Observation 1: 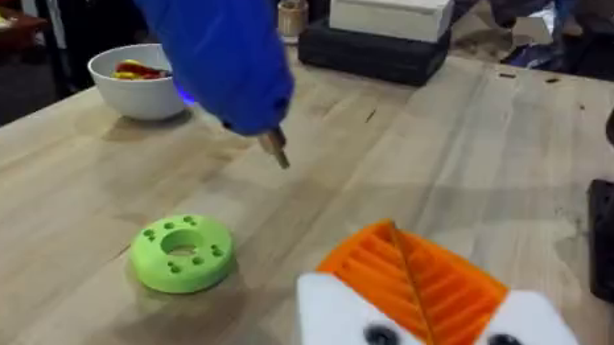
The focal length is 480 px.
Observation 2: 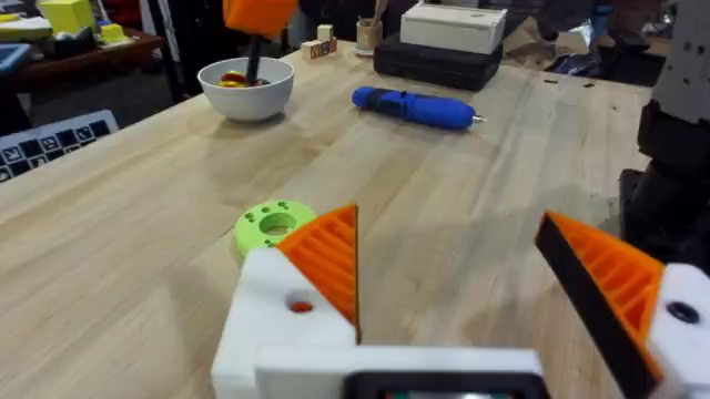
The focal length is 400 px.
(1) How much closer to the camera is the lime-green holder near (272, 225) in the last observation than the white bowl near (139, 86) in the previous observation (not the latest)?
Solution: 15.0cm
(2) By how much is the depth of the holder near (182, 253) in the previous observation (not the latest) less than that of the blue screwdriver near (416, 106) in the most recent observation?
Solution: 20.7cm
